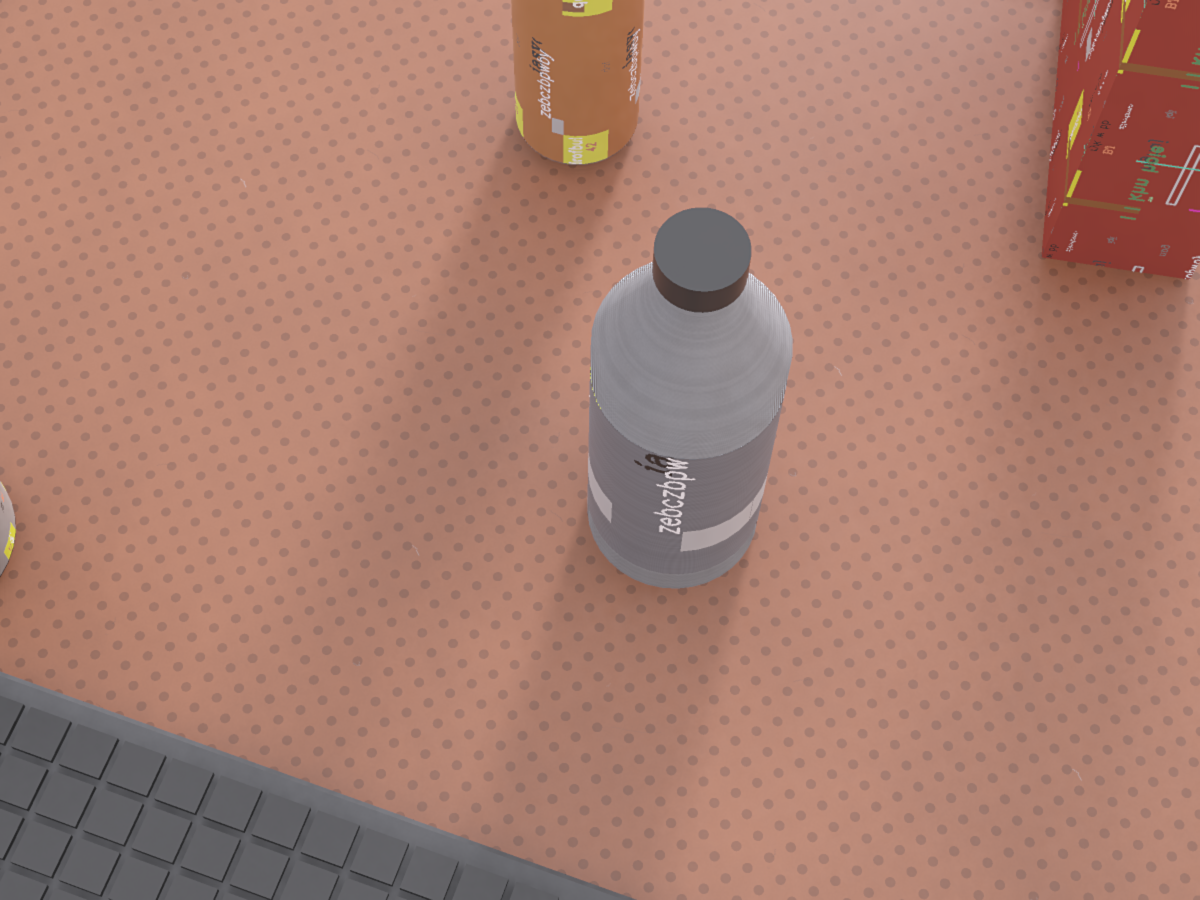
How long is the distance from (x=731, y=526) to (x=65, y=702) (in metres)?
0.25

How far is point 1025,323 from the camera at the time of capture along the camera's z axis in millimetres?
819

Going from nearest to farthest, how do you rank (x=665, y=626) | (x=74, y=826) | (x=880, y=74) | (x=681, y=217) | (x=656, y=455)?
(x=681, y=217) < (x=656, y=455) < (x=74, y=826) < (x=665, y=626) < (x=880, y=74)

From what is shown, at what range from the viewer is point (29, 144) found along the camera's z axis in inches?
33.49

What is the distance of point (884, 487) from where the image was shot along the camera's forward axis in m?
0.79

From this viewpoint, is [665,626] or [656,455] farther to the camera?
[665,626]

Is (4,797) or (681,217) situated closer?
(681,217)

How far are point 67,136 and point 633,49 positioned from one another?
0.25 metres

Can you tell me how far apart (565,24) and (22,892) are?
37.7 centimetres

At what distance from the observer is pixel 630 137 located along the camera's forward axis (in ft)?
2.79

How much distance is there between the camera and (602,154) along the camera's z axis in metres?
0.84

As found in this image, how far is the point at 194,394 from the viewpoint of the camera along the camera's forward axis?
800 mm

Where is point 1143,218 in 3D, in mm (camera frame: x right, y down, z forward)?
(218, -93, 795)

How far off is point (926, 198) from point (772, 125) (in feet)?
0.24

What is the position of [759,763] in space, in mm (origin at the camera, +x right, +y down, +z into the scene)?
(59, 117, 736)

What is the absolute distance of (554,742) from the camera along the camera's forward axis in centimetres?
73.9

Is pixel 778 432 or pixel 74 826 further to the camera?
pixel 778 432

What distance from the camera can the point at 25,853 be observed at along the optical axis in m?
0.70

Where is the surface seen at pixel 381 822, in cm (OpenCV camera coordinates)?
(-7.9, 13.4, 71.1)

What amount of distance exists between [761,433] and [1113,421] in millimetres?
204

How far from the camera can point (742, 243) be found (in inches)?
23.81

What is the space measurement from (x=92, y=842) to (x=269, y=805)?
6.4 cm

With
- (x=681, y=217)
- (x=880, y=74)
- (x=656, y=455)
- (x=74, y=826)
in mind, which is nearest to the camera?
(x=681, y=217)
